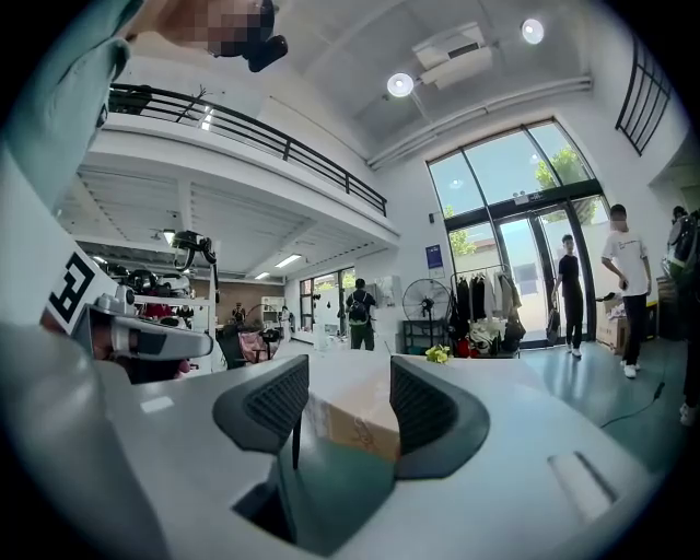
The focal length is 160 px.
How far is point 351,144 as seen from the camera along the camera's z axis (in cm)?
341.1

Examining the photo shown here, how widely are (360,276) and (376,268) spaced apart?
555 millimetres

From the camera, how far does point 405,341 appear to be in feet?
10.029

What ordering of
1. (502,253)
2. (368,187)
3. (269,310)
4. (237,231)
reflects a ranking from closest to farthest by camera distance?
(502,253), (237,231), (368,187), (269,310)

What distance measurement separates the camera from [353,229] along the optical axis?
268.1cm

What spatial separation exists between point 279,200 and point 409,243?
2695mm

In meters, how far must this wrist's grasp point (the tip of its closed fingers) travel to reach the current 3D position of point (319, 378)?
0.774

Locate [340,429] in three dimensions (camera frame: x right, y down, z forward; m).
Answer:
(-0.032, 0.515, 0.437)

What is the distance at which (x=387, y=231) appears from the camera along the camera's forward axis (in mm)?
3289

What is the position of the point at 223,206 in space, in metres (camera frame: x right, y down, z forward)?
(-1.922, -1.079, 2.021)

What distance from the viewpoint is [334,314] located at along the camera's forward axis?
5095mm

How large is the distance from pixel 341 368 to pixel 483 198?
149.17 inches

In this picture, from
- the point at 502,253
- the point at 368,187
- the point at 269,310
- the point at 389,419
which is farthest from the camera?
the point at 269,310

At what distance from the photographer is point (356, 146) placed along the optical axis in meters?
3.437

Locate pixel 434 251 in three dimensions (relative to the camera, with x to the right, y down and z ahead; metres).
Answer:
(1.668, -0.514, 3.011)

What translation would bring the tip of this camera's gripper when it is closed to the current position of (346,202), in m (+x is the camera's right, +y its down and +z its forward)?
(-0.054, -1.183, 2.267)

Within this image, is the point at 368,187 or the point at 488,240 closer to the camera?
the point at 488,240

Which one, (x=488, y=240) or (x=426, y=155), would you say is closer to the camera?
(x=488, y=240)

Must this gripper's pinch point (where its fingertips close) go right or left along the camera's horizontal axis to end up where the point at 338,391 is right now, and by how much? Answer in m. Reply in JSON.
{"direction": "left", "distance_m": 0.041}

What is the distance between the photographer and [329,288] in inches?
212.63

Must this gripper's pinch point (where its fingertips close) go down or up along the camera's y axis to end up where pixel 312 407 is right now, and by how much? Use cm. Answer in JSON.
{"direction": "down", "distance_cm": 48.4}

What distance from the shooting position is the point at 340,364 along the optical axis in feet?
3.031

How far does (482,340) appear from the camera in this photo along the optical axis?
2.091 meters

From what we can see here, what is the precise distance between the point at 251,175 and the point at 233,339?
2.272 meters

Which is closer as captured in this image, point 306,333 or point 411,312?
point 411,312

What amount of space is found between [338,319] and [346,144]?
4837 millimetres

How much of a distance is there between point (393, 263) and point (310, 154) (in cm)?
275.5
